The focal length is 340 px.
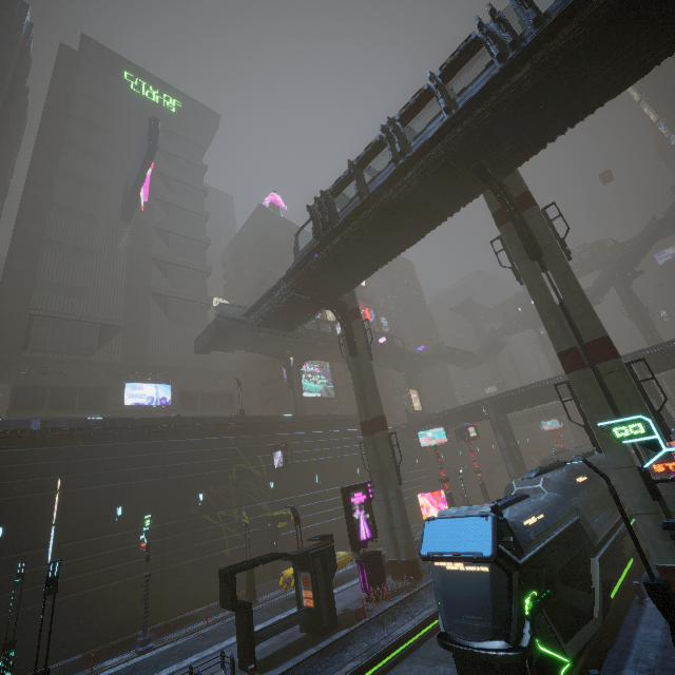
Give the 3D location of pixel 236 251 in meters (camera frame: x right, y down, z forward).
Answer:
(-20.61, -17.59, 69.06)

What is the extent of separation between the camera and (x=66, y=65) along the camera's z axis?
57.4 m

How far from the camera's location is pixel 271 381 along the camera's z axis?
49812 millimetres

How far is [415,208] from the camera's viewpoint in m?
19.9

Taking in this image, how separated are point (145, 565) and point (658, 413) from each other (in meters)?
30.8

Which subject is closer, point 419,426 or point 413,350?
point 419,426

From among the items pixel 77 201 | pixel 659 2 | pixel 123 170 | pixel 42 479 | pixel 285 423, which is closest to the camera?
pixel 659 2

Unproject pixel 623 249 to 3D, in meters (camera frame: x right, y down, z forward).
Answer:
(62.73, -19.29, 73.94)

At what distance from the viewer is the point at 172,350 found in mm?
46188

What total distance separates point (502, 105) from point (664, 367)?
93.1ft

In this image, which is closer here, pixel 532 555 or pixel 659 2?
pixel 532 555

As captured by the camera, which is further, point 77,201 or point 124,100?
point 124,100

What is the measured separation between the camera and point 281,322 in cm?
3006

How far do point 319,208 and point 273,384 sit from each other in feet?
105

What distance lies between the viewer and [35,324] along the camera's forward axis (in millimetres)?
37844

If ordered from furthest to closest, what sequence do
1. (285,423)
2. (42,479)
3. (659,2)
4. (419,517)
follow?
(419,517) > (285,423) > (42,479) > (659,2)

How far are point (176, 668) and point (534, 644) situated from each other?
51.6ft

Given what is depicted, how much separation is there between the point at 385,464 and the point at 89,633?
814 inches

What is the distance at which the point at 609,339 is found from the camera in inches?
605

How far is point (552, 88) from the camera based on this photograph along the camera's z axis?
48.1ft

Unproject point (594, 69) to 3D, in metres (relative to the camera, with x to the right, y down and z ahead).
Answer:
(10.83, -11.32, 14.23)

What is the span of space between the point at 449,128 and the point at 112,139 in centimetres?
5972

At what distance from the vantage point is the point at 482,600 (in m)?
10.2
